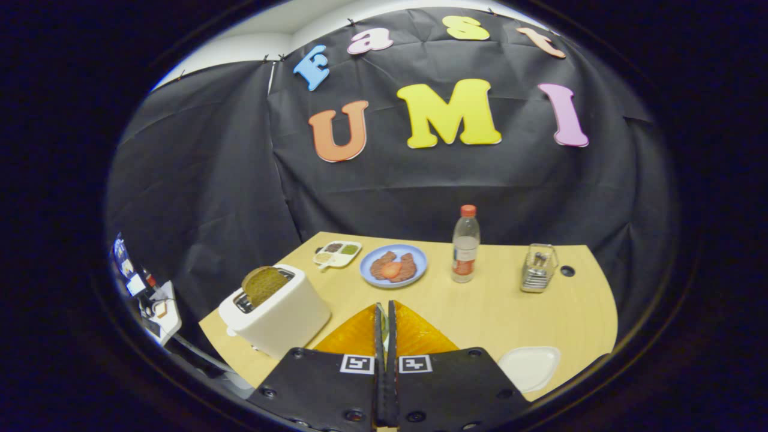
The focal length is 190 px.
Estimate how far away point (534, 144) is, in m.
0.50
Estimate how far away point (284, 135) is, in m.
0.84
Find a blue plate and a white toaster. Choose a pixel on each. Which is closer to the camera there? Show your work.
Blue plate: at (401, 249), depth ≈ 65.7 cm
White toaster: at (278, 324), depth ≈ 25.6 cm
Comparison: 25.6 < 65.7
Answer: white toaster
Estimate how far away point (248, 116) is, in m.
0.70
